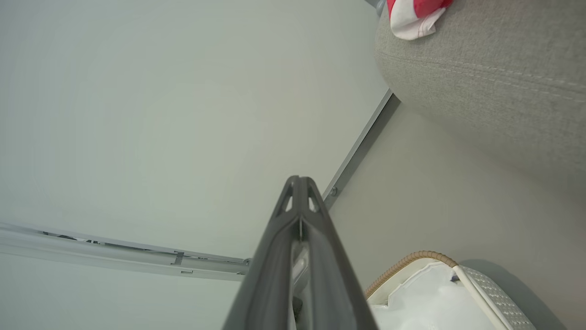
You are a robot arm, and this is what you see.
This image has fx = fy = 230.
Query: Quick one: depth of the spot at (165, 151)?
Result: The camera is 629 mm from the spot at (165, 151).
Query: Report the point-to-point distance between the spot at (112, 23) and the spot at (165, 151).
Result: Roughly 318 mm in a straight line.
Query: What is the distance between the camera and the spot at (300, 102)?
Result: The spot at (300, 102) sits about 632 mm away.
